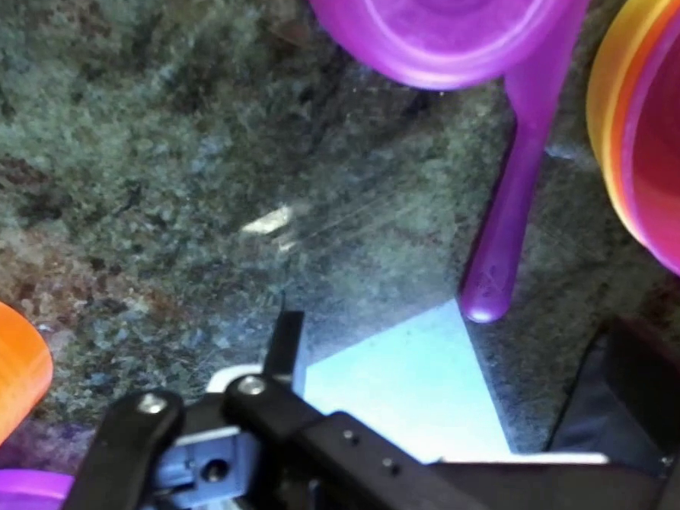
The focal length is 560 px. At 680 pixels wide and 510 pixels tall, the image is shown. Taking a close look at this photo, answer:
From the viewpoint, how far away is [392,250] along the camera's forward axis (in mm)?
247

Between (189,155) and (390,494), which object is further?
(189,155)

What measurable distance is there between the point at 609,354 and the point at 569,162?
0.10 metres

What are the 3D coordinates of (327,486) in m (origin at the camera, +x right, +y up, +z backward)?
(-0.002, -0.037, -0.089)

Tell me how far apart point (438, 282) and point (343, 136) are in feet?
0.27

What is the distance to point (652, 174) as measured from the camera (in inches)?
8.35

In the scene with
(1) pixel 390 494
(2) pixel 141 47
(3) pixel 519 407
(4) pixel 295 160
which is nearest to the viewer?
(1) pixel 390 494

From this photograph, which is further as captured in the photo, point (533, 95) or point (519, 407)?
point (519, 407)

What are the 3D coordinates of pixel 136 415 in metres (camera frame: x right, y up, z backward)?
(-0.037, -0.029, -0.102)

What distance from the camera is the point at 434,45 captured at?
0.13 m

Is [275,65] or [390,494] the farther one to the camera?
[275,65]

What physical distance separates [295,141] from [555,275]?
0.434 feet

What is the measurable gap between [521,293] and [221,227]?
14.0cm

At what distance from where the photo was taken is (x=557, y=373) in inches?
11.15

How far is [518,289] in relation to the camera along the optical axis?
0.847 ft

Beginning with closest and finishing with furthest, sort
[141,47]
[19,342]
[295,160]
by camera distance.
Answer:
[141,47] < [295,160] < [19,342]

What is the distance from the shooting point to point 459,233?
0.24 meters

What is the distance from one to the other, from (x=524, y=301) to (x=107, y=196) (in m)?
0.19

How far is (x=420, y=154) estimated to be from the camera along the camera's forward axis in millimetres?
226

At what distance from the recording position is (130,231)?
0.790 feet

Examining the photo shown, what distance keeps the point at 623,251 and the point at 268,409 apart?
20.3cm

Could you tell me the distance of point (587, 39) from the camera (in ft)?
0.68

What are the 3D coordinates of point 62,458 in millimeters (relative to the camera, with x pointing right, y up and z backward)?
(-152, -112, -308)
